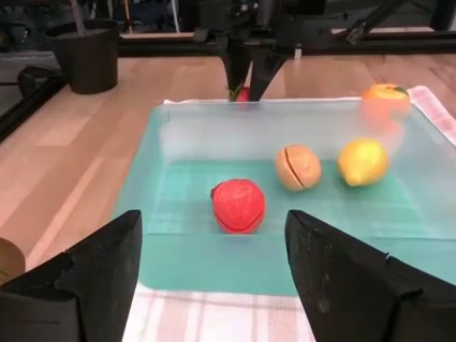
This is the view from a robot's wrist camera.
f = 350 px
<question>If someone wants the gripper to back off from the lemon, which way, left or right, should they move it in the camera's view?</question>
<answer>left</answer>
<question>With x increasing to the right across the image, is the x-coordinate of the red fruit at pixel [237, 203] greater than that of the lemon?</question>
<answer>no</answer>
